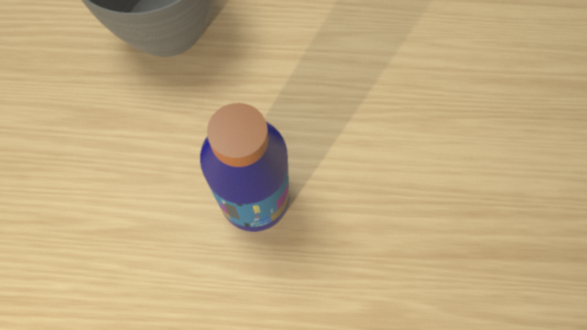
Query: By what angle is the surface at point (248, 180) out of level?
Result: 63 deg
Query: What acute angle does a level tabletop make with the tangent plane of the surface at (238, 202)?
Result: 89 deg
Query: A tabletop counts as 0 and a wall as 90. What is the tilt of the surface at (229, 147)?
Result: 0 deg
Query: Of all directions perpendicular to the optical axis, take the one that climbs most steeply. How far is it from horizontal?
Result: 20 deg
